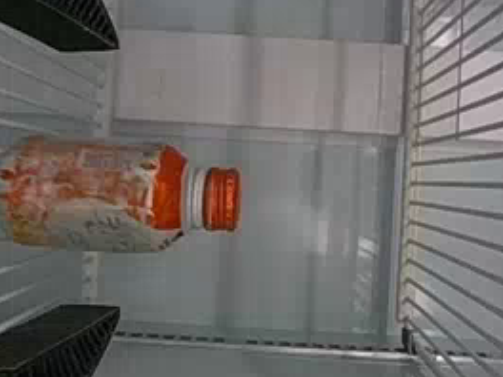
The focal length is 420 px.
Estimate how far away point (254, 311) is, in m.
0.395
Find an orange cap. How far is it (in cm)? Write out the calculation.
Location: (221, 193)
Edges: (221, 170), (221, 229)
Size in the image = 229 - 170 = 59 px
Actual size ≈ 3.4 cm
Distance from the camera = focal length · actual size / size in the image = 420 · 3.4 / 59 = 24.2 cm
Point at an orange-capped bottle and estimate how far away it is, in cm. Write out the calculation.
Location: (92, 197)
Edges: (114, 250), (121, 145)
Size in the image = √((121 - 114)² + (250 - 145)²) = 105 px
Actual size ≈ 5.9 cm
Distance from the camera = focal length · actual size / size in the image = 420 · 5.9 / 105 = 23.6 cm
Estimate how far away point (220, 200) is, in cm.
23.3
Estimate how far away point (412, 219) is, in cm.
35.8
